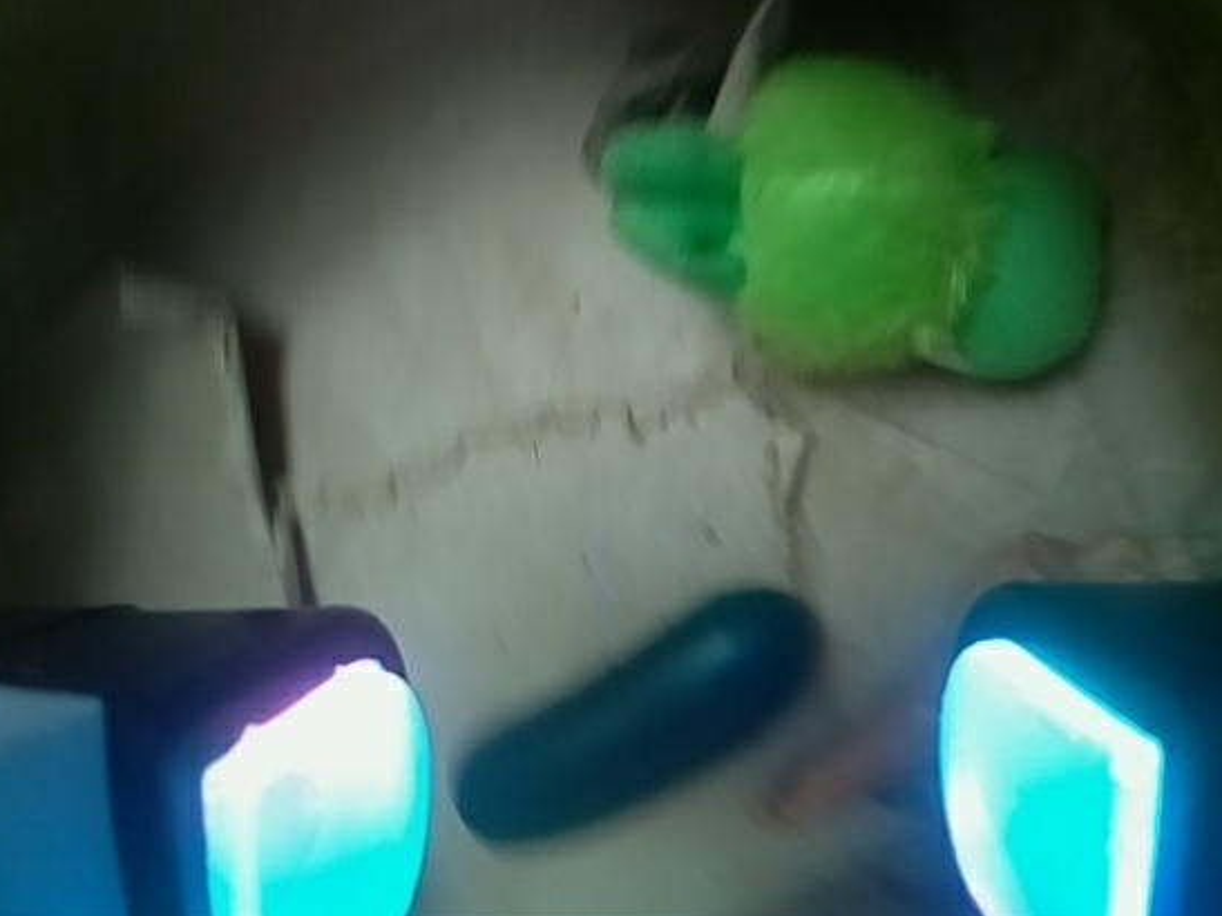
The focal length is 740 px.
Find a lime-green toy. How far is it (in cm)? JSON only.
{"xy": [865, 224], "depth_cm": 9.3}
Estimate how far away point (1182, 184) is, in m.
0.110
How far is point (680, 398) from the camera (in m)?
0.142
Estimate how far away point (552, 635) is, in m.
0.144
